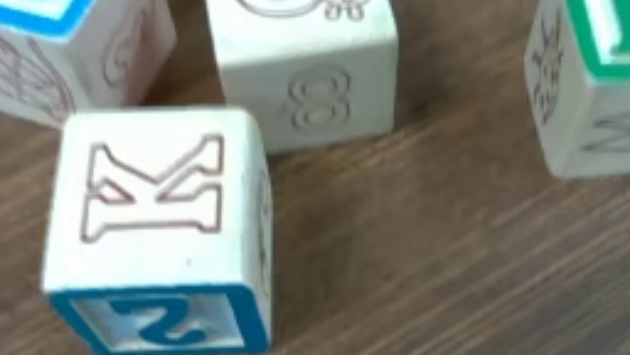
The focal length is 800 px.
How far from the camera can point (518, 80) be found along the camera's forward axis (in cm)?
16.8

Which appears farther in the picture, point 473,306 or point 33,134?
point 33,134

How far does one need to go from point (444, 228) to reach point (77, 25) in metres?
0.073

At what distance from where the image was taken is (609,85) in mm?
130

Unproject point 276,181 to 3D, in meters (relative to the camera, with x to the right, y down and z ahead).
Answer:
(-0.007, 0.001, 0.159)

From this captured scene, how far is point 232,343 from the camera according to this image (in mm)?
136

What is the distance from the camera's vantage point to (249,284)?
0.118 metres

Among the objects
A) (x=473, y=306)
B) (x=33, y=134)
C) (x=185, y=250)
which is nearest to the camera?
(x=185, y=250)

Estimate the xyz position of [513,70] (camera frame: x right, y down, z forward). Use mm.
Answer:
(42, -23, 169)

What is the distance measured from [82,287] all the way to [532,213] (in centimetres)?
8.3

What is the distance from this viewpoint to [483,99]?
166 mm

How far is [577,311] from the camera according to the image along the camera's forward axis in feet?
0.457

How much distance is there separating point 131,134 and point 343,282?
4.5 cm

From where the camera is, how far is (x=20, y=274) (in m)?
0.152

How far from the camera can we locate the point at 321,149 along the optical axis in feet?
0.530

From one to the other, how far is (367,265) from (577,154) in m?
0.045

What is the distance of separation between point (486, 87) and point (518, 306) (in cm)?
5.0

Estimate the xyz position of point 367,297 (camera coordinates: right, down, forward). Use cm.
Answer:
(1.0, 2.2, 14.4)

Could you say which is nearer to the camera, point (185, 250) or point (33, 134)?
point (185, 250)

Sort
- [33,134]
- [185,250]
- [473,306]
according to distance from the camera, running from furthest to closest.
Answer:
[33,134] → [473,306] → [185,250]

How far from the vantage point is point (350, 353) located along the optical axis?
13.9 cm
